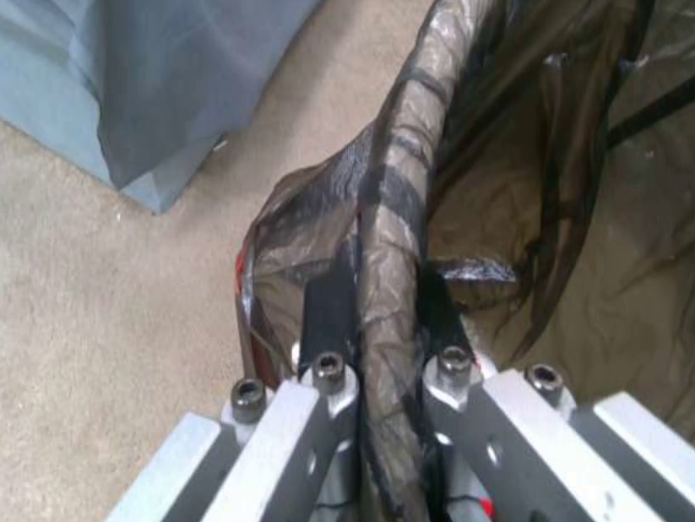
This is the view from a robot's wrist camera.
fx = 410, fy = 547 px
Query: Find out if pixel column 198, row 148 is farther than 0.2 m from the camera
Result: Yes
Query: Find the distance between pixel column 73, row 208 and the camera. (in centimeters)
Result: Around 48.1 cm
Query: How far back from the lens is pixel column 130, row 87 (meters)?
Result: Around 0.290 m
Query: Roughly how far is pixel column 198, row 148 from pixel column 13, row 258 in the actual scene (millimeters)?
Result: Around 222 mm
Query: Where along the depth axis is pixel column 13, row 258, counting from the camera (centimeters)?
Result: Around 43.7 cm
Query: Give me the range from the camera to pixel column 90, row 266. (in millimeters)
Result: Around 450 mm
